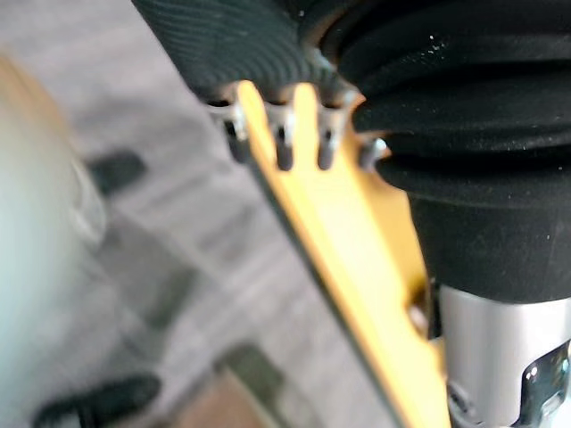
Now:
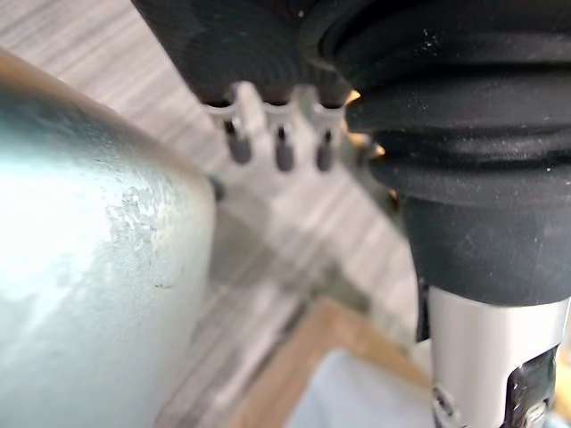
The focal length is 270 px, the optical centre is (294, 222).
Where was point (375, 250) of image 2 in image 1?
[298, 324]
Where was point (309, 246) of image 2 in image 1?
[229, 312]
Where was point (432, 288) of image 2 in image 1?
on the gripper
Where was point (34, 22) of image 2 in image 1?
out of view
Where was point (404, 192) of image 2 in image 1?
on the gripper
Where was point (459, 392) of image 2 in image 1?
on the gripper
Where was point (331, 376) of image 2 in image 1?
out of view
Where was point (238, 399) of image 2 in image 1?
out of view
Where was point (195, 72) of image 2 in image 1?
on the gripper
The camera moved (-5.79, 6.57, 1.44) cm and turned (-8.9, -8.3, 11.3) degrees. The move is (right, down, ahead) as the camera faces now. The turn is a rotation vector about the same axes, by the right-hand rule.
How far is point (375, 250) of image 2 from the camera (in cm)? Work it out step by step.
Match in image 1: (298, 324)
Lens distortion: small
With the camera's turn undone = (298, 324) rotated by (8.9, 8.3, -11.3) degrees = (352, 273)
Shift in x = 352 - 375 = -23 px
Pixels from centre = 352 - 294 = 58 px
Depth = (focal length * move right - pixels from centre * move ahead) / shift = (270 * (-5.79) - 58 * 1.44) / (-23) = (-1563.3 - 83.52) / (-23) = -1646.82 / (-23) = 71.6 cm
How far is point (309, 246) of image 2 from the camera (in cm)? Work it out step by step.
Match in image 1: (229, 312)
Lens distortion: small
With the camera's turn undone = (229, 312) rotated by (8.9, 8.3, -11.3) degrees = (284, 273)
Shift in y = 273 - 246 = 27 px
Pixels from centre = 273 - 222 = 51 px
Depth = (focal length * move down - pixels from centre * move ahead) / shift = (270 * 6.57 - 51 * 1.44) / 27 = (1773.9 - 73.44) / 27 = 1700.46 / 27 = 63.0 cm
